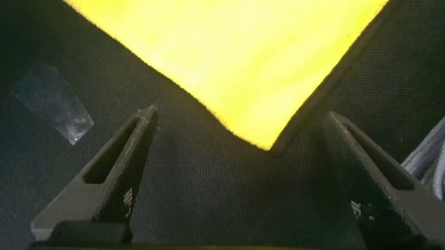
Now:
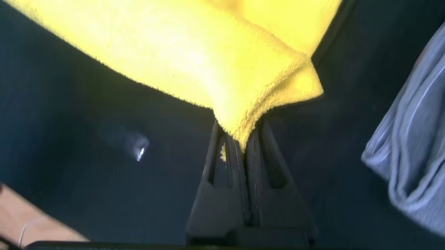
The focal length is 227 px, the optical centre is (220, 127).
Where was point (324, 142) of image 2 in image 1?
[334, 171]
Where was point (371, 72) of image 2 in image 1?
[408, 96]
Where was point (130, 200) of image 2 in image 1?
[43, 201]
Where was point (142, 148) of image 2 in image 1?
[82, 129]
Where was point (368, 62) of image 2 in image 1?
[407, 83]
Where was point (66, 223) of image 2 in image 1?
out of view
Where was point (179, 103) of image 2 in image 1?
[154, 76]
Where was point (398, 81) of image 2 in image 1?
[436, 115]
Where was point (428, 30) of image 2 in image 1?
out of view
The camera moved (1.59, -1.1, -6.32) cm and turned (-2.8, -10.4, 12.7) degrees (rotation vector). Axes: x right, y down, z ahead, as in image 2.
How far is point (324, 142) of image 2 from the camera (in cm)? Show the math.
Same point in image 1: (334, 171)
Lens distortion: small
Without the rotation = (334, 171) rotated by (2.8, 10.4, -12.7) degrees = (397, 130)
Disparity in x = 397 - 324 = 73 px
Pixels from centre = 397 - 220 = 177 px
Depth = (focal length * move right - pixels from centre * move ahead) / disparity = (227 * 1.59 - 177 * (-6.32)) / 73 = (360.93 - (-1118.64)) / 73 = 1479.57 / 73 = 20.3 cm
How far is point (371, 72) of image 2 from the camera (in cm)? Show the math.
Same point in image 1: (408, 96)
Lens distortion: small
Without the rotation = (408, 96) rotated by (2.8, 10.4, -12.7) degrees = (478, 23)
Disparity in x = 478 - 371 = 107 px
Pixels from centre = 478 - 220 = 258 px
Depth = (focal length * move right - pixels from centre * move ahead) / disparity = (227 * 1.59 - 258 * (-6.32)) / 107 = (360.93 - (-1630.56)) / 107 = 1991.49 / 107 = 18.6 cm
